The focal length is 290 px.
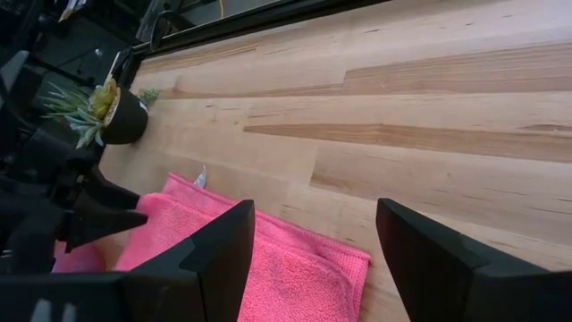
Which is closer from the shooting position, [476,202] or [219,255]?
[219,255]

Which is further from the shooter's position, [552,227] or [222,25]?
[222,25]

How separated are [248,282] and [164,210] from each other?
0.169m

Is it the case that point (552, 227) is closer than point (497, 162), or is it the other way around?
point (552, 227)

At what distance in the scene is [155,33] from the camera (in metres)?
0.553

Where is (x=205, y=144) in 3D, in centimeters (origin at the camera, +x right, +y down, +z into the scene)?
(-11.2, -2.3, 37.9)

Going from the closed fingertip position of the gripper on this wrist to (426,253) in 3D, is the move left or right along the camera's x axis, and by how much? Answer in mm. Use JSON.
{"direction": "right", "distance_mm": 24}

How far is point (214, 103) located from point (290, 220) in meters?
0.219

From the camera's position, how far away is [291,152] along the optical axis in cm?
28.4

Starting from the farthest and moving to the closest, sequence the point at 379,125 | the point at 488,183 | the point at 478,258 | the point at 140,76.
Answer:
1. the point at 140,76
2. the point at 379,125
3. the point at 488,183
4. the point at 478,258

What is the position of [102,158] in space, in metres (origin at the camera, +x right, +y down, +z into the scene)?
(-0.381, -0.007, 0.582)

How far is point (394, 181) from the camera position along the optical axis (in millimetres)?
215

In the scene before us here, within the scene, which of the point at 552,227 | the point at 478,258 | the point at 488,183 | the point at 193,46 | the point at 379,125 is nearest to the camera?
the point at 478,258

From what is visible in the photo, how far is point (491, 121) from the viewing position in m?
0.189

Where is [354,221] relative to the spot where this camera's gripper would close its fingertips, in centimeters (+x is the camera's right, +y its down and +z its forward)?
(3.8, 2.7, 11.4)

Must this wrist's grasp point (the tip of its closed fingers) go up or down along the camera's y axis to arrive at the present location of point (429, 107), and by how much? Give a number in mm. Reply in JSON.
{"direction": "up", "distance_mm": 59}

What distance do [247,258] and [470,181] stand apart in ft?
0.526

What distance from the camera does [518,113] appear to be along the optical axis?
18.1 centimetres

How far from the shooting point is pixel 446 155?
0.199m

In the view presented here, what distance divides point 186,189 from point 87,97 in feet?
0.893

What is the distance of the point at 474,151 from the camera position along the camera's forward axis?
7.44 inches

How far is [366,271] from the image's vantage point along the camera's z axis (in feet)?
0.673

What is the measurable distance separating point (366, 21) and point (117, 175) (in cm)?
47.4

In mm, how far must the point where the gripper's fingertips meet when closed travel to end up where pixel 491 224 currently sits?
127

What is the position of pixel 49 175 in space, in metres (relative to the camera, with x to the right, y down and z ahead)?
(-0.235, 0.013, 0.279)

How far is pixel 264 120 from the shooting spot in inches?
12.69

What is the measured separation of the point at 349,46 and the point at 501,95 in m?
0.142
